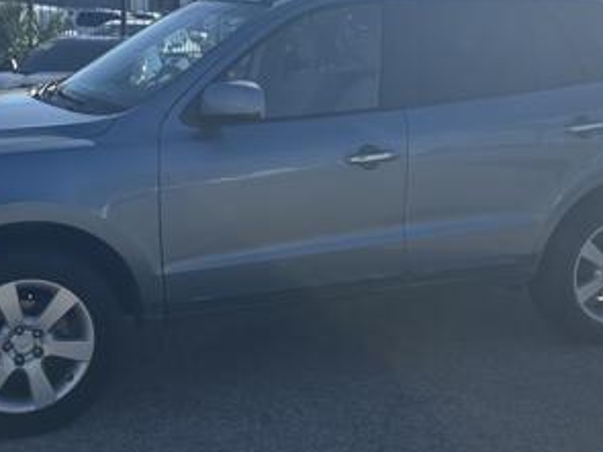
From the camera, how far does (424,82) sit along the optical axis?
4.61 metres

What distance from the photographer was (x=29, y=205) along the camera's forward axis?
12.5ft

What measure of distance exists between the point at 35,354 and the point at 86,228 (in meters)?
0.54

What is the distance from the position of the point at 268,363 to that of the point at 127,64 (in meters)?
1.61

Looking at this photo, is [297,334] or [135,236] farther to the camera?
[297,334]

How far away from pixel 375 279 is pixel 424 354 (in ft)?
2.28

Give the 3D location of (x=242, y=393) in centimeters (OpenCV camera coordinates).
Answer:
(-27, 75, 454)

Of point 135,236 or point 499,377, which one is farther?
point 499,377

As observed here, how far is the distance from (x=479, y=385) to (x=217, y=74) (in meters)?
1.87

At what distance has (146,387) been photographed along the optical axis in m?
4.58

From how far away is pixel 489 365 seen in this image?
493 centimetres

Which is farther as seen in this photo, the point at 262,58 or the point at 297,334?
the point at 297,334

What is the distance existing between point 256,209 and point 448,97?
1.11 meters

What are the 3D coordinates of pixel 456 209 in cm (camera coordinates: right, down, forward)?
(72, -8, 465)

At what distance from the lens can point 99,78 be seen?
4776mm

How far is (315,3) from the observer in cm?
450

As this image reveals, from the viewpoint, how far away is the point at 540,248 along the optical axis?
4.92 meters

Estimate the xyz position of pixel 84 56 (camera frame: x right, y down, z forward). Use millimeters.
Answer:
(-2573, -2013, 11654)

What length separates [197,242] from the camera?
4.15 m

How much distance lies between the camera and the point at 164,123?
13.4 ft

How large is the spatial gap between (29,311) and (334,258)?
1320 millimetres
